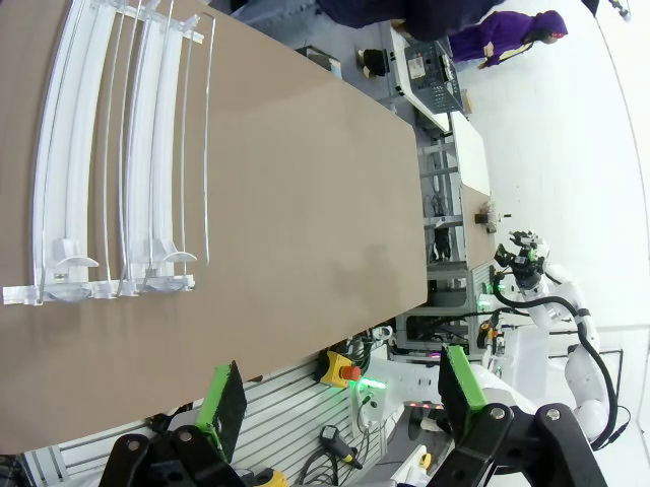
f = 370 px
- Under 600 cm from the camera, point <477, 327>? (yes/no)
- yes
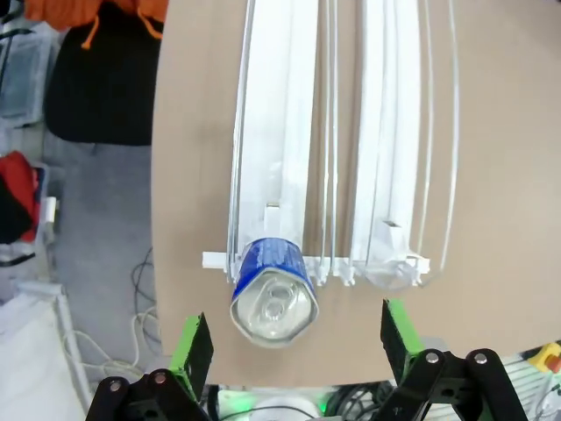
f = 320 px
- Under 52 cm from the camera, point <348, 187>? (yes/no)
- yes
